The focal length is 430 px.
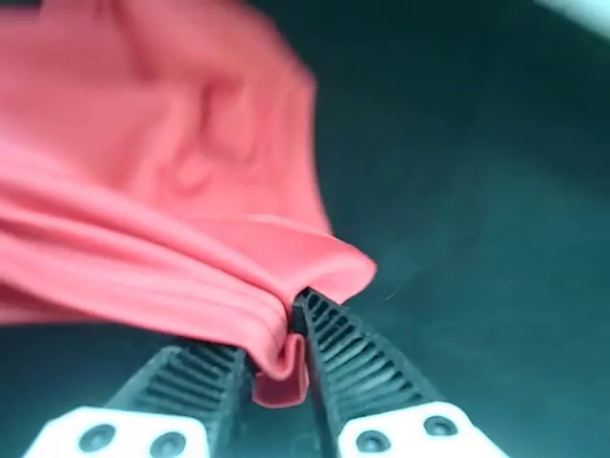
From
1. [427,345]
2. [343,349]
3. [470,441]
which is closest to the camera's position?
[470,441]

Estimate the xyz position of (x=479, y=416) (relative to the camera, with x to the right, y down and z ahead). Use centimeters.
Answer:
(11.9, 12.7, 28.6)

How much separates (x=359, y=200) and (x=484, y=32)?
0.166 metres

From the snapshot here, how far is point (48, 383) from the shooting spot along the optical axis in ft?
0.782

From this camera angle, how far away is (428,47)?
0.315 m

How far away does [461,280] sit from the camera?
11.67 inches

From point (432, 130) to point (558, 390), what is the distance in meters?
0.200

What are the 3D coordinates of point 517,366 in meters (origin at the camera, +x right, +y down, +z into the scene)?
(0.148, 0.098, 0.296)

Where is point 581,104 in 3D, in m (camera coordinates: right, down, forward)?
(0.218, -0.092, 0.336)

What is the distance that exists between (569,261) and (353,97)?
197mm

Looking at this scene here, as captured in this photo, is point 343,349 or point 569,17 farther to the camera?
point 569,17

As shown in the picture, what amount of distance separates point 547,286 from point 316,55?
9.02 inches

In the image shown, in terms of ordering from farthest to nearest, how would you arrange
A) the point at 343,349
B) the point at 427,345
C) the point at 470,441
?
the point at 427,345
the point at 343,349
the point at 470,441

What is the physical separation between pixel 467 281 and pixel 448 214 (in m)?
0.047

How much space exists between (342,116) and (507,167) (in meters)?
0.128

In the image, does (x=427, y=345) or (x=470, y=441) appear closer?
(x=470, y=441)

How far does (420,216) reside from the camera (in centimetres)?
29.6

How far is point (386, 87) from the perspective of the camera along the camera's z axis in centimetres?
30.4

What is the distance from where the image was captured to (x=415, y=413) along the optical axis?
7.8 centimetres

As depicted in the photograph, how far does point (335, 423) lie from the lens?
78 millimetres

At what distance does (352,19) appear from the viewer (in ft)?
0.999

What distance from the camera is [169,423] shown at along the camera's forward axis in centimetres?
7.5

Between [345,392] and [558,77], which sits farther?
[558,77]
